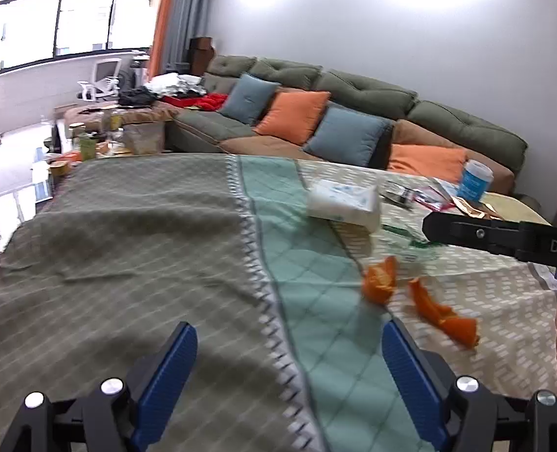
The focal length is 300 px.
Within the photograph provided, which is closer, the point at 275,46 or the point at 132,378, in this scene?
the point at 132,378

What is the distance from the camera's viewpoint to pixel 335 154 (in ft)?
5.221

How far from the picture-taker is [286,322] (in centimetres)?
19.0

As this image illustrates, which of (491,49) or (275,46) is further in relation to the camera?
(275,46)

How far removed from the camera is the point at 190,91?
254.9 cm

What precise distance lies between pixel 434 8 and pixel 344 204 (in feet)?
6.576

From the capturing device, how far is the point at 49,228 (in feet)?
0.654

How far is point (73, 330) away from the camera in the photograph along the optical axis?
14.1 cm

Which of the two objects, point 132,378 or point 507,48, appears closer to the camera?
point 132,378

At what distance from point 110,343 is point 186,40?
3.895 metres

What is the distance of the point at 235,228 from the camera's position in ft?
0.869

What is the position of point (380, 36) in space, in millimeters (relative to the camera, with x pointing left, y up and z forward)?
(-686, 1331, 1708)

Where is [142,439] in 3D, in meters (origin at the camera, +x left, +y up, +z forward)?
(0.036, -0.053, 0.056)

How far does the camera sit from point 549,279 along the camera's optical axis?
0.294 meters

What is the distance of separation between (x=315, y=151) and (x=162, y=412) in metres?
1.681

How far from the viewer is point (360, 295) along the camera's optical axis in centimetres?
22.1

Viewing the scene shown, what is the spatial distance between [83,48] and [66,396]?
5.061 m
